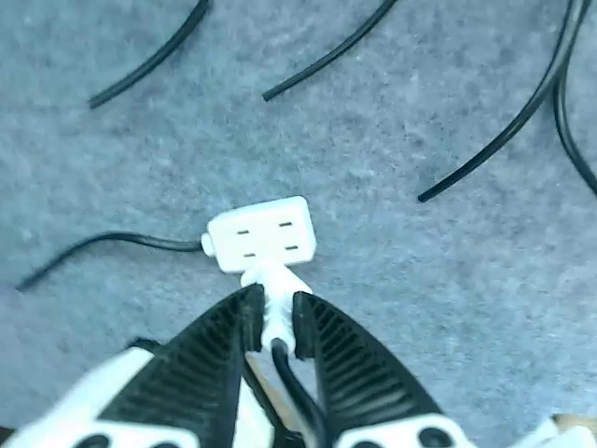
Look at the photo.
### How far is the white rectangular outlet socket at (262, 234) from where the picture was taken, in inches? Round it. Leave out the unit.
8

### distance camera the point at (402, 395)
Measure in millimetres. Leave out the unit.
87

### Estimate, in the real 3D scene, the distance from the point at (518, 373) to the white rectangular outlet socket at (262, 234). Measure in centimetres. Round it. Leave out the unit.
15

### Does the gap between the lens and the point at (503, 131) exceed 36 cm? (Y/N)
N

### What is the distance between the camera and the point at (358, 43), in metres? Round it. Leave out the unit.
0.19

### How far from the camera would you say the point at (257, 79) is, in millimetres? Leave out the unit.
197

